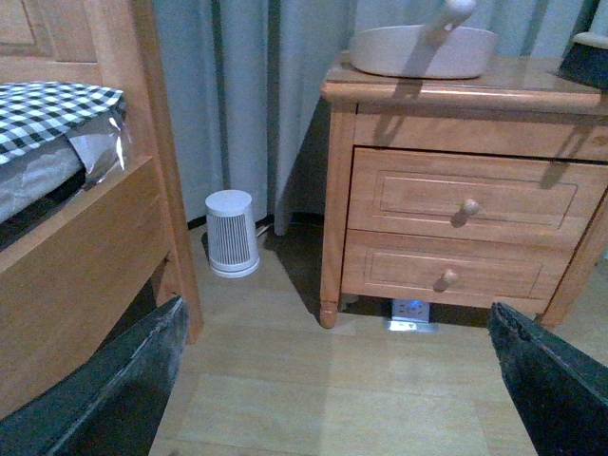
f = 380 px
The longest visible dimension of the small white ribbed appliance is 22.1 cm.
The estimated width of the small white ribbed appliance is 11.7 cm.
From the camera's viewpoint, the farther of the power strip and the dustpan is the power strip.
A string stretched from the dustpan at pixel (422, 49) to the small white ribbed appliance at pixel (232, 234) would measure 57.8 cm.
